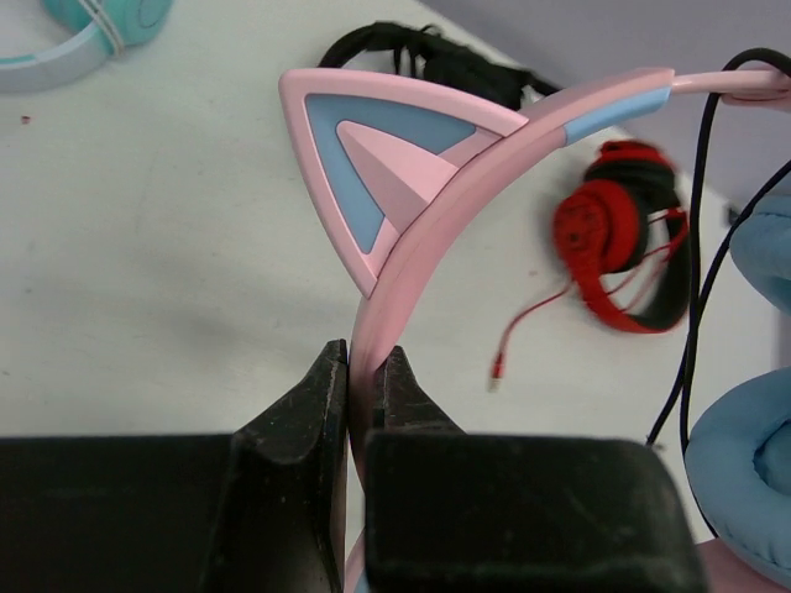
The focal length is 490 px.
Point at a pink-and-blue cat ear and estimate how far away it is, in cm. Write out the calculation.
Pixel: (380, 141)
Edge pixels: (295, 70), (435, 197)
Apparent size = √((435 - 295)² + (197 - 70)²) = 189 px
Real size ≈ 4.0 cm
Distance from the camera = focal length · real size / apparent size = 490 · 4.0 / 189 = 10.4 cm
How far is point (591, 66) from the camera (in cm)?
49.7
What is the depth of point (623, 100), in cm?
10.0
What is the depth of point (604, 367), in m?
0.491
